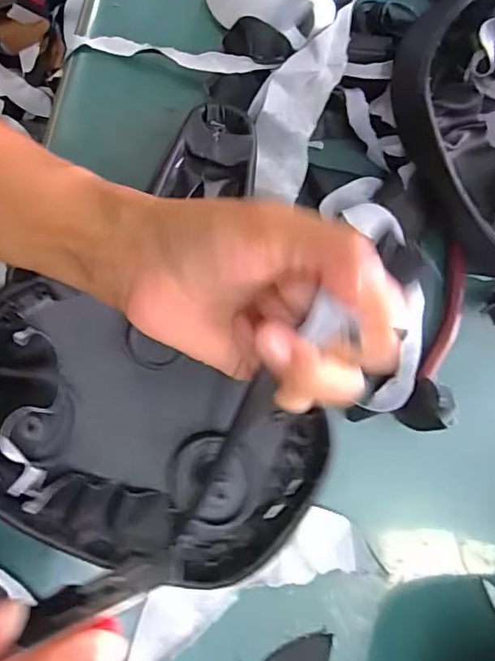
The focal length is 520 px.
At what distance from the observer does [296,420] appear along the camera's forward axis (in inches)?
10.96

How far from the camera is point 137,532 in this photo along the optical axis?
282mm

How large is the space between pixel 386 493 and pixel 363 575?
4.4cm

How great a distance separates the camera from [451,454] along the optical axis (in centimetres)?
36.8

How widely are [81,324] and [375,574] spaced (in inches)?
8.26

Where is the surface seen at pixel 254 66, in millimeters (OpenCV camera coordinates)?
(4, -179, 317)

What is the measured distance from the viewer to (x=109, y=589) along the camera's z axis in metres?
0.264

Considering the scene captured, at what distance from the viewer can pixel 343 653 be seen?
1.114 feet

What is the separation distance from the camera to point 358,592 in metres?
0.343

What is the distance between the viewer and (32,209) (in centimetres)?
21.4

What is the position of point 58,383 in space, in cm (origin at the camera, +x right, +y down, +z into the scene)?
(-9.6, 2.1, 25.4)

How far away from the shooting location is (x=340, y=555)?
34.2 centimetres

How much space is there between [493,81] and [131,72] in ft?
0.735

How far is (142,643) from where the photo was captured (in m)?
0.319

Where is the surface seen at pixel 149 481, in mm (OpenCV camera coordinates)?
(-55, 68, 284)

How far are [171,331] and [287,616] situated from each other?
0.199 meters

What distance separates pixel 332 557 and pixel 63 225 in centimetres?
23.7
